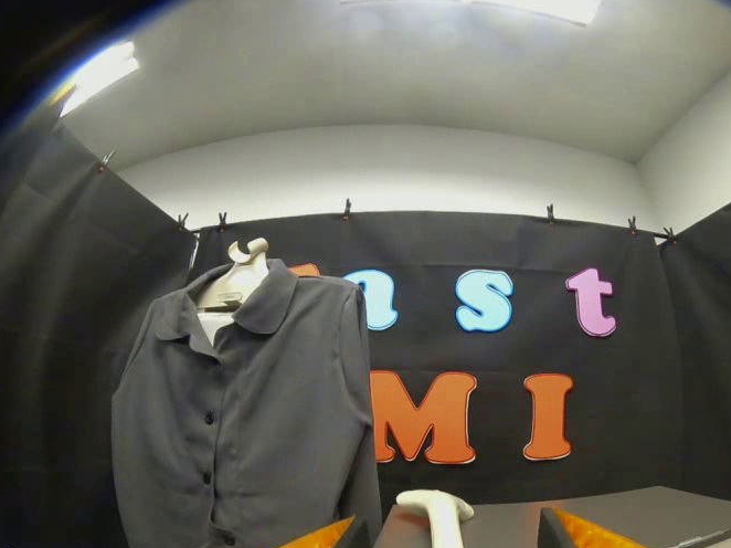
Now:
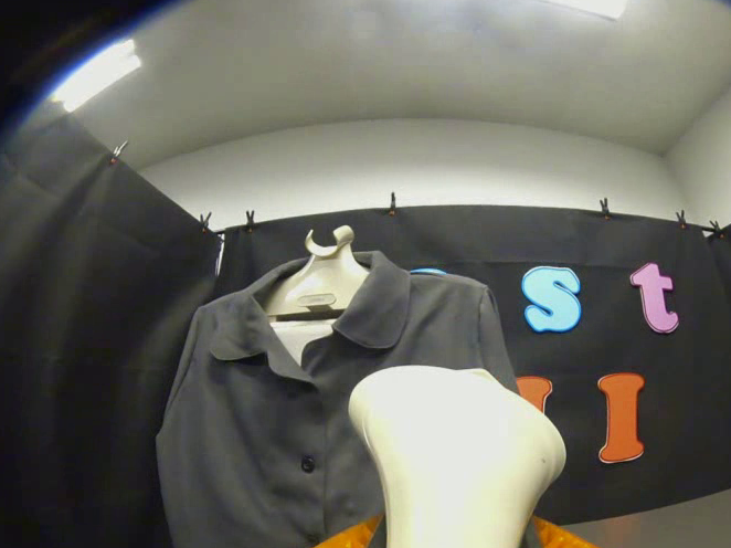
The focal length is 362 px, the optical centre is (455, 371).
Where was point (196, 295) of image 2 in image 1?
[168, 290]
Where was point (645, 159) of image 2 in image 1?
[615, 167]
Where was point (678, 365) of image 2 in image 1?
[612, 368]
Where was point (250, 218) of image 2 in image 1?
[222, 219]
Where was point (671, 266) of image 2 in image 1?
[614, 271]
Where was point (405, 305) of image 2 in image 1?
[288, 301]
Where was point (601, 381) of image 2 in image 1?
[527, 380]
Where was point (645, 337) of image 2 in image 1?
[578, 340]
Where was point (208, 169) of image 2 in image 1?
[192, 170]
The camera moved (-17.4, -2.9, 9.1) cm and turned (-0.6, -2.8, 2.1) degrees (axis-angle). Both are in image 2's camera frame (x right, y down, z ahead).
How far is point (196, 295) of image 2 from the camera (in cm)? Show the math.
Same point in image 1: (168, 290)
Lens distortion: too large to triangulate
Depth ≈ 106.8 cm
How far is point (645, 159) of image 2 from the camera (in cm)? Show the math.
Same point in image 1: (615, 167)
Lens distortion: too large to triangulate
Depth ≈ 217.9 cm
